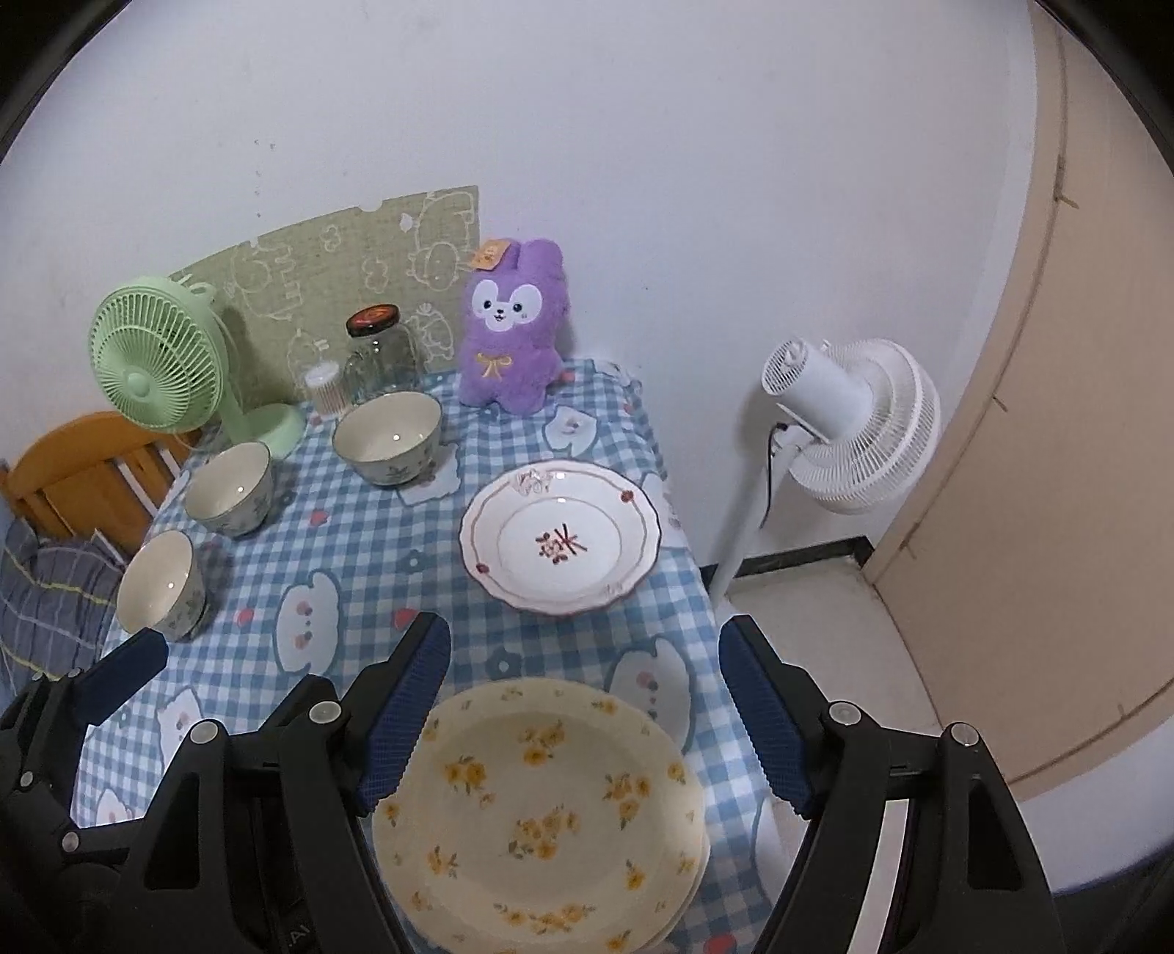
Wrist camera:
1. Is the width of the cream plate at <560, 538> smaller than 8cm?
no
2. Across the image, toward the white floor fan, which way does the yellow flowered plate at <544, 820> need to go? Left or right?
right
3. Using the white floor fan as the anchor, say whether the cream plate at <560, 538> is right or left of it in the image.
left
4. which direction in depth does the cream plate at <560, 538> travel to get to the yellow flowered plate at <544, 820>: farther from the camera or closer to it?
closer
